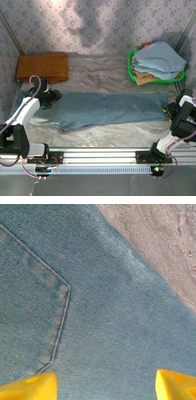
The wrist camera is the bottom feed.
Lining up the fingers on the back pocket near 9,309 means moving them 7.3 centimetres to the left and 1.6 centimetres up.
